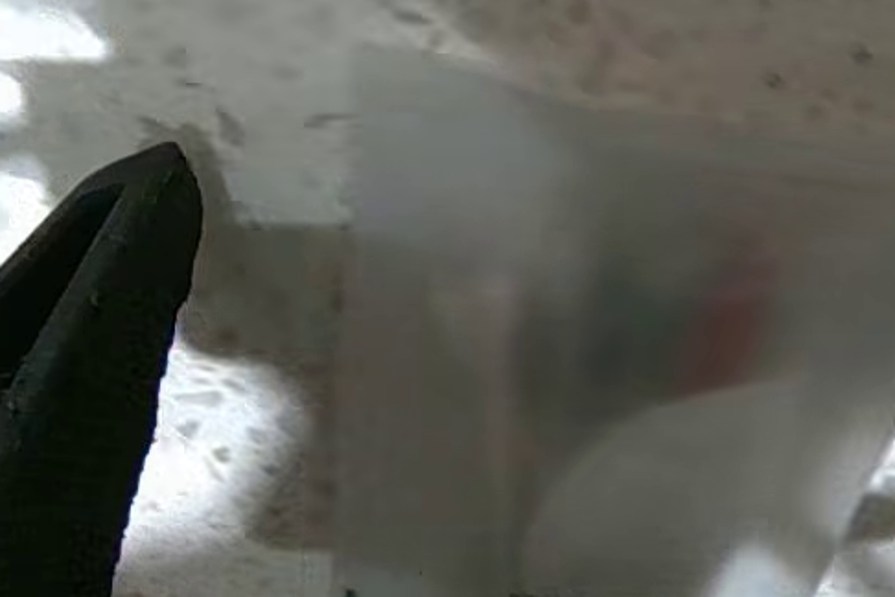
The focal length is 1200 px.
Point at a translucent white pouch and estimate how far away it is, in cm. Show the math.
Position in the image: (658, 293)
Edges: (344, 335), (891, 436)
Apparent size = sqrt((891 - 344)^2 + (436 - 335)^2) = 556 px
Actual size ≈ 6.7 cm
Depth = focal length * actual size / apparent size = 1200 * 6.7 / 556 = 14.5 cm
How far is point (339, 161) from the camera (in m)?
0.128
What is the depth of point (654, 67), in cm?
11.9
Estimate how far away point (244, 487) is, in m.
0.161
